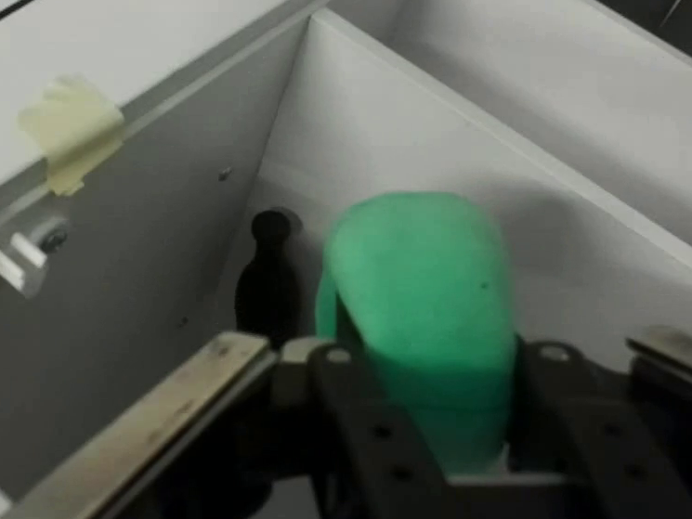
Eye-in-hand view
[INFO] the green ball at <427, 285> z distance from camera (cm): 14
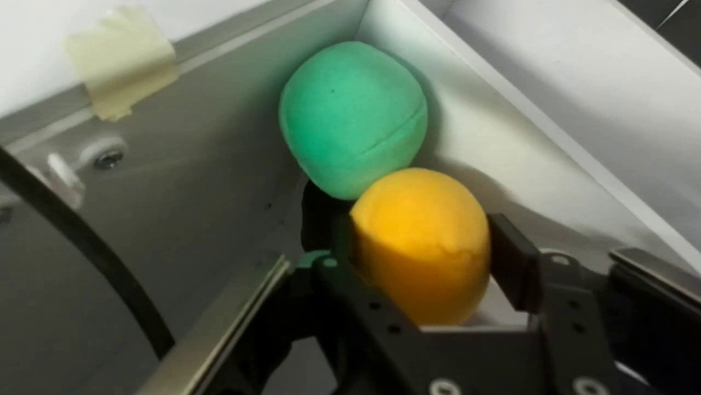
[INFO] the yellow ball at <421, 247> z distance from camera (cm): 14
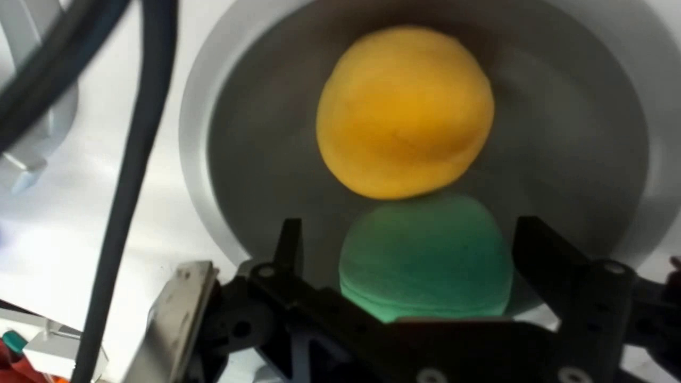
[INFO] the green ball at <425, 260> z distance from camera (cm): 13
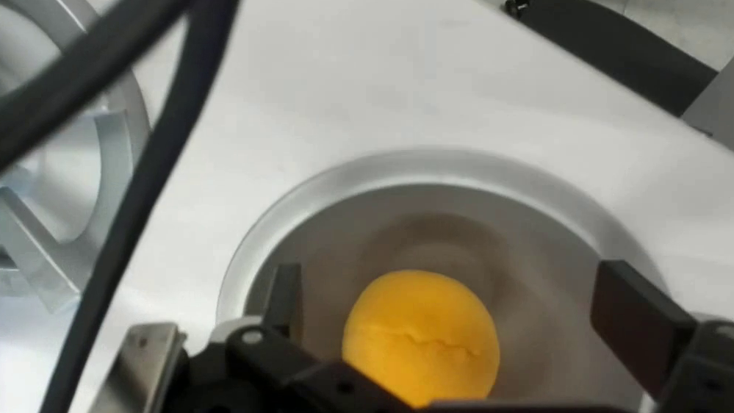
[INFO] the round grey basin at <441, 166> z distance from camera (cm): 18
